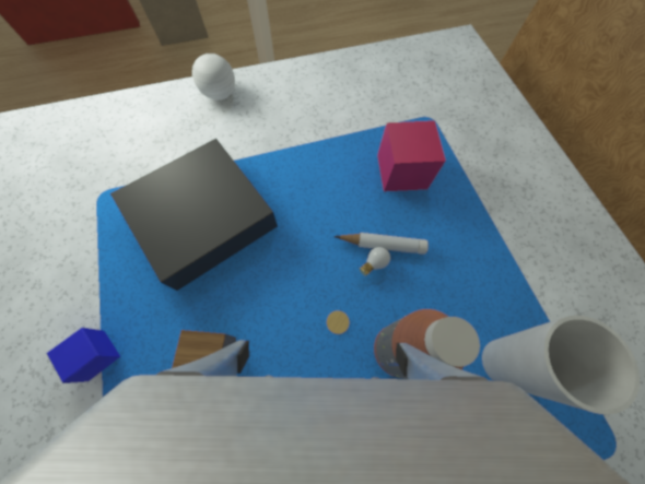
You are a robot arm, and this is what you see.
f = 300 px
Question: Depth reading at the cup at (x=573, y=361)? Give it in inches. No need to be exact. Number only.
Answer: 10

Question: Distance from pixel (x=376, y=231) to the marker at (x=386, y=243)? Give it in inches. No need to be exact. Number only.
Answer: 1

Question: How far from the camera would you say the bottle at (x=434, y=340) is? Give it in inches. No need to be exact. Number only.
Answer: 7

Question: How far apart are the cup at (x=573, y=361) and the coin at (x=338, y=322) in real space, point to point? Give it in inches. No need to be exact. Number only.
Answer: 8

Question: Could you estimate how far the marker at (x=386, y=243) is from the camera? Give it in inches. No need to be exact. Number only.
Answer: 14

